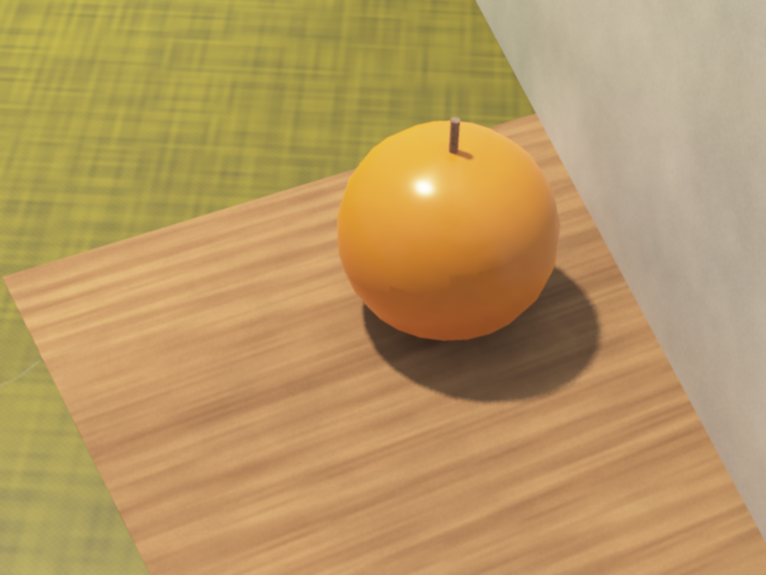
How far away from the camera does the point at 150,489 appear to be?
1.383 ft

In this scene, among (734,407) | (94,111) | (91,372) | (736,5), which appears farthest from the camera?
(94,111)

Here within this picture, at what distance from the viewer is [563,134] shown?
0.514 meters

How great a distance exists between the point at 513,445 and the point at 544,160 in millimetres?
118

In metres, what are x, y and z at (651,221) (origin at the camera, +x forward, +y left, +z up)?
(0.454, -0.073, 0.018)

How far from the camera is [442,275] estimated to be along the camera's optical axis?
426 mm

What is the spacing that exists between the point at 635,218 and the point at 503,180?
0.174ft

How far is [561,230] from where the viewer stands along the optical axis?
0.496 meters

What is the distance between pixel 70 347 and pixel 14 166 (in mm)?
82

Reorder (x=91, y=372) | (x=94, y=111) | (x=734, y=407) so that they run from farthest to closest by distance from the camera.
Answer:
(x=94, y=111)
(x=91, y=372)
(x=734, y=407)

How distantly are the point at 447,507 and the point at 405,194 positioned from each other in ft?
0.263

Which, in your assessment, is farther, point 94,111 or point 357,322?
point 94,111

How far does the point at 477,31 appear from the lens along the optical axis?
0.570 meters

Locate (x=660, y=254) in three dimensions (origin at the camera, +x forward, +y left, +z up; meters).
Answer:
(0.451, -0.075, 0.009)

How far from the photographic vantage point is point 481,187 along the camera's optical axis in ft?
1.401

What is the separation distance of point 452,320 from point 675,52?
89 mm

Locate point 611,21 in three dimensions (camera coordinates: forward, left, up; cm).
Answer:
(45.8, -6.3, 7.3)

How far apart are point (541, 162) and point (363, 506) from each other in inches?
5.81

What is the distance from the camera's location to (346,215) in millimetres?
441

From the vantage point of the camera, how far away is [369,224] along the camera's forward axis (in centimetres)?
43.2

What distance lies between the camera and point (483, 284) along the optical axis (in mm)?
428

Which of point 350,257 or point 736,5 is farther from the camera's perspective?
point 350,257

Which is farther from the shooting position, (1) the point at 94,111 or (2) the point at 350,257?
(1) the point at 94,111
